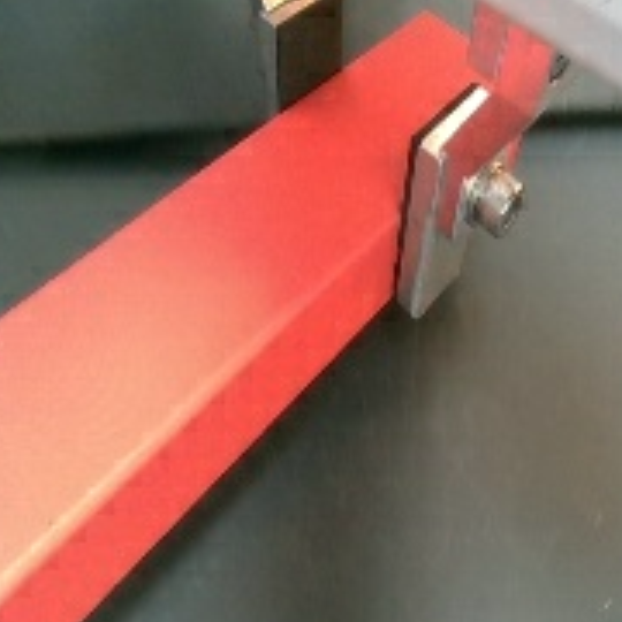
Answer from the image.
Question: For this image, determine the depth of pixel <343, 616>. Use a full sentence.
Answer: Along the camera's viewing axis, pixel <343, 616> is 12.1 cm out.

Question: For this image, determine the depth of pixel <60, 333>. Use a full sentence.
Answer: Along the camera's viewing axis, pixel <60, 333> is 11.3 cm out.

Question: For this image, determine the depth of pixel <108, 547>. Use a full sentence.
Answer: Along the camera's viewing axis, pixel <108, 547> is 10.5 cm out.

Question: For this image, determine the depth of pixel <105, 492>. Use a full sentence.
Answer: Along the camera's viewing axis, pixel <105, 492> is 9.8 cm out.

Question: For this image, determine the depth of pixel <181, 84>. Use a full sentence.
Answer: Along the camera's viewing axis, pixel <181, 84> is 19.4 cm out.

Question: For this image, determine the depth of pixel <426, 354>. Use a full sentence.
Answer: Along the camera's viewing axis, pixel <426, 354> is 15.8 cm out.

